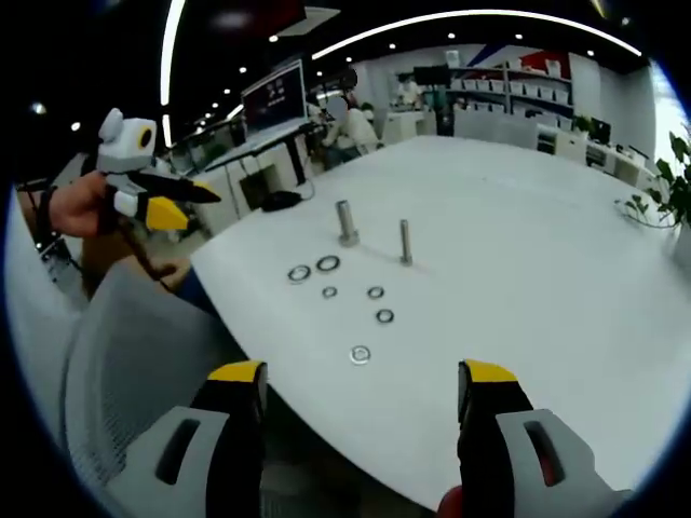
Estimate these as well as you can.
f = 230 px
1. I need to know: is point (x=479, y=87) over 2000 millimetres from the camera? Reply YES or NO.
YES
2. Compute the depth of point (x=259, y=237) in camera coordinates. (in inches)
It's 17.5 inches away.
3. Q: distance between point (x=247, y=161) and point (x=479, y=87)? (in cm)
Somewhere around 444.1 centimetres.
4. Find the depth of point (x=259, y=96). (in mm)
I'd say 671 millimetres.
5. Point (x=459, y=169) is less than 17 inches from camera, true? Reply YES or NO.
NO
